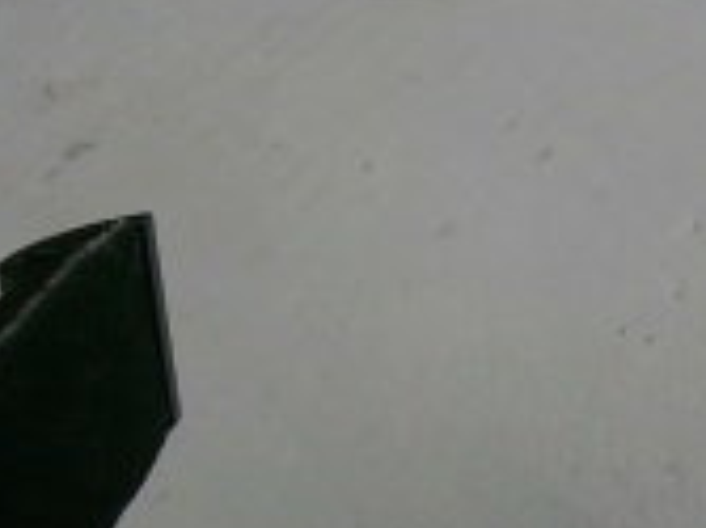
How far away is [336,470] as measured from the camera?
175mm

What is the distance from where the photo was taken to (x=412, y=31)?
0.26m

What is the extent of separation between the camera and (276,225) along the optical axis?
0.728 feet

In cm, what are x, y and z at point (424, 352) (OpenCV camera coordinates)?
(1.5, 1.8, 18.7)

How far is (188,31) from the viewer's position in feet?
0.95

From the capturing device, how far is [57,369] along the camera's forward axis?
78 millimetres

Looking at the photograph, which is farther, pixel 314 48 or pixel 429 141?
pixel 314 48

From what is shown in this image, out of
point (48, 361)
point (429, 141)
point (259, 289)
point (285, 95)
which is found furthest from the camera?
point (285, 95)

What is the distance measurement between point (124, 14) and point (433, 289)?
162 mm

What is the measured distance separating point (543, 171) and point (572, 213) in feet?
0.05

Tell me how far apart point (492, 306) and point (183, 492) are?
0.07 meters

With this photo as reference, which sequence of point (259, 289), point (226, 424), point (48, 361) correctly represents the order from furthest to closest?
point (259, 289)
point (226, 424)
point (48, 361)

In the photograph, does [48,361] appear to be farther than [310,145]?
No

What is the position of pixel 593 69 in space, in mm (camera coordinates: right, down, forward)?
(63, -51, 234)

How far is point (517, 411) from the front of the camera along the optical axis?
6.81 inches

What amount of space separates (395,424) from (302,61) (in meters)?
0.13

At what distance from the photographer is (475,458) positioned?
0.554ft

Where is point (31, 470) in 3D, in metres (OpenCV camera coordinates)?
(-0.024, 0.015, 0.075)

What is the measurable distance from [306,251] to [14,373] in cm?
14.3

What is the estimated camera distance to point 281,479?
0.18m

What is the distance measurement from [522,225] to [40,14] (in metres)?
0.19

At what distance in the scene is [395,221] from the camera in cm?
21.4

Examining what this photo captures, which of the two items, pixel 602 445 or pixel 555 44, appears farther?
pixel 555 44
